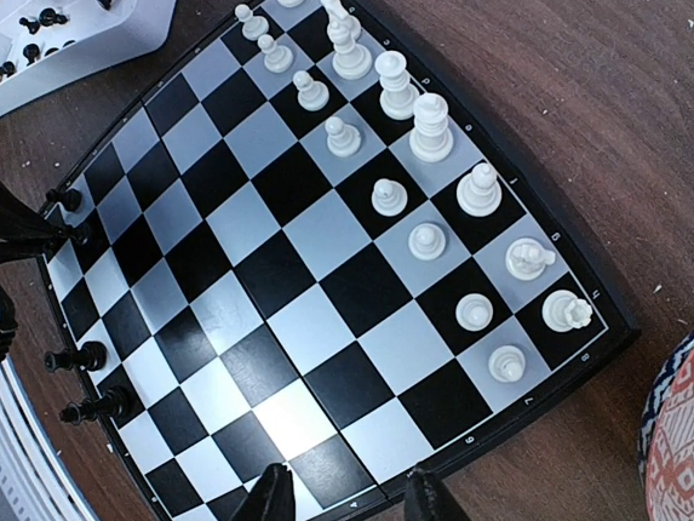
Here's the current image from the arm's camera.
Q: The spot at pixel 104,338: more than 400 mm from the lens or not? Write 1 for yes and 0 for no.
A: 0
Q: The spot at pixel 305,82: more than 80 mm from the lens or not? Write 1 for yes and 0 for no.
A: 1
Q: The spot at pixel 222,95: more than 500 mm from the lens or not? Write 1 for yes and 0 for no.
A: 0
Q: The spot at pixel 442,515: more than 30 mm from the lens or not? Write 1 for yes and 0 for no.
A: 1
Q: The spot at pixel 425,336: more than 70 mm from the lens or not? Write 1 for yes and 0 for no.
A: 1
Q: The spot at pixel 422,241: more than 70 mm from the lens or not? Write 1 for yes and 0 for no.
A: 1
